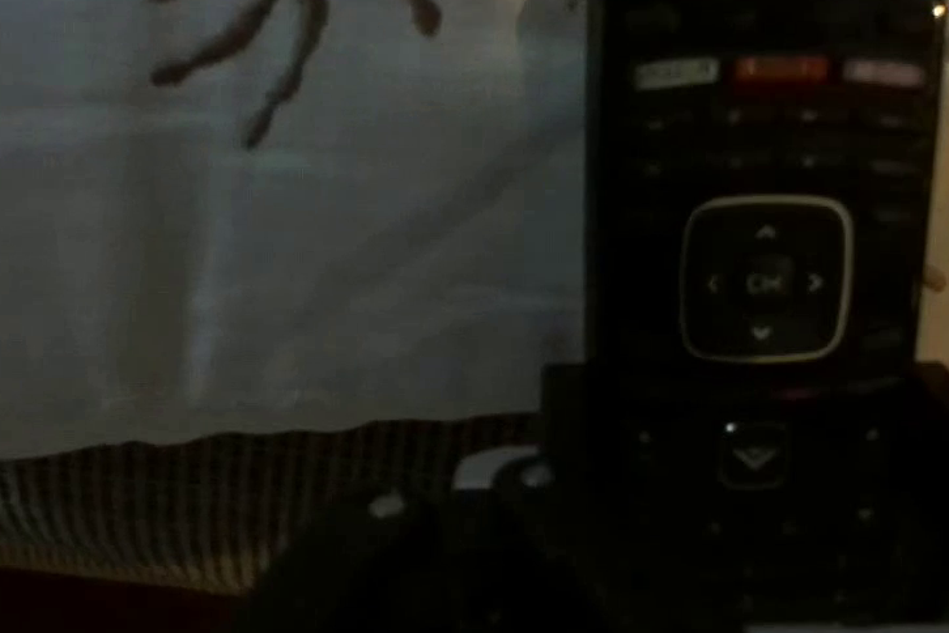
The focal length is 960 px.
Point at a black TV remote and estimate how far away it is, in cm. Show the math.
Location: (766, 18)
Endpoints: (587, 222), (926, 230)
Span in pixels = √((926 - 587)² + (230 - 222)²) = 339 px
Physical span ≈ 5.1 cm
Depth = focal length · physical span / span in pixels = 960 · 5.1 / 339 = 14.4 cm
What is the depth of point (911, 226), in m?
0.144
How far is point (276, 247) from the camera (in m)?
0.155
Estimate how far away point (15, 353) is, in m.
0.153
